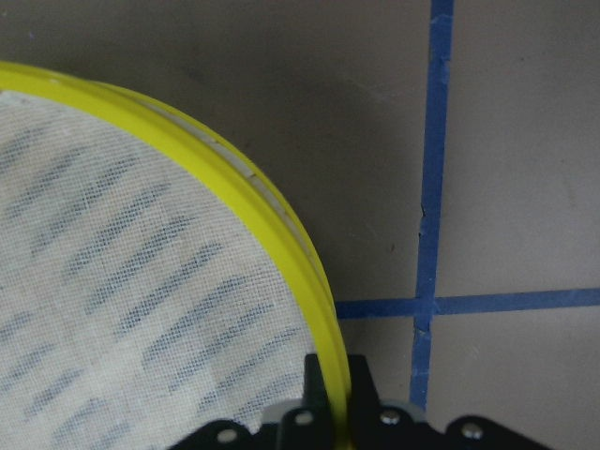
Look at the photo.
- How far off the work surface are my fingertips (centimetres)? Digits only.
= 6.0
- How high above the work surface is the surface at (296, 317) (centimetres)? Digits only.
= 4.6
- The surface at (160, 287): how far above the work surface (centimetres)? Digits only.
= 2.2
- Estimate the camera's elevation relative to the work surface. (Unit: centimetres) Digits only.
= 19.7
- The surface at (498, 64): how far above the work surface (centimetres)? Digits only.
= 0.0
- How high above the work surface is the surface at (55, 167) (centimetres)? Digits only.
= 2.1
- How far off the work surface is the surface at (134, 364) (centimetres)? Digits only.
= 2.2
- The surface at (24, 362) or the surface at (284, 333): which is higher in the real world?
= surface at (284, 333)
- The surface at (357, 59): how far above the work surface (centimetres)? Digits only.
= 0.0
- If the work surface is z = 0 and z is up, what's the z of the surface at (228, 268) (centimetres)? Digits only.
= 3.2
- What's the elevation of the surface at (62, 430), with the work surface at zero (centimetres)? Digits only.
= 2.5
